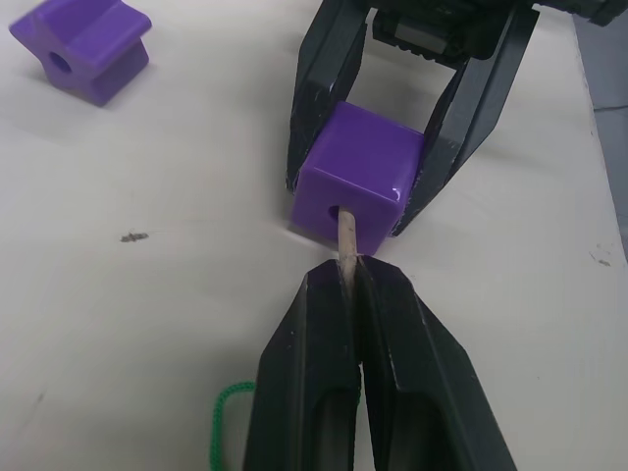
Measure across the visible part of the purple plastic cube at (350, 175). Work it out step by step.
Physical size ~ 2.9 cm
Edge pixels: (306, 157), (407, 199)
Size in pixels = sqrt((407 - 306)**2 + (199 - 157)**2) = 109 px
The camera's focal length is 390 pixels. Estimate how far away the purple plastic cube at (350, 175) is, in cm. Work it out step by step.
Distance from the camera = focal length * physical size / size in pixels = 390 * 2.9 / 109 = 10.4 cm
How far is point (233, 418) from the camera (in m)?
0.095
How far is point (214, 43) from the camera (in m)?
0.164
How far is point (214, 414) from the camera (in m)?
0.095
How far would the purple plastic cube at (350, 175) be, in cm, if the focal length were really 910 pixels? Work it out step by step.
Distance from the camera = focal length * physical size / size in pixels = 910 * 2.9 / 109 = 24.2 cm
